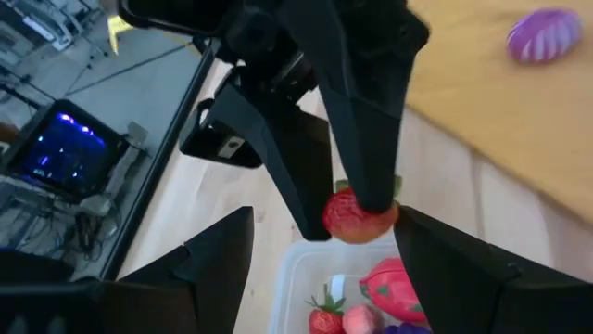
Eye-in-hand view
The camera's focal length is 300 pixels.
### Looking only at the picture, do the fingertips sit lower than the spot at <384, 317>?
no

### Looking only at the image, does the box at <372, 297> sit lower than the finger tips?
yes

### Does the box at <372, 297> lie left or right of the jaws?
right

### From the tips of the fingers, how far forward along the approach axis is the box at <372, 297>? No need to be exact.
9 cm

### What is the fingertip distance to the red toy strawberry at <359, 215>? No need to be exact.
2 cm

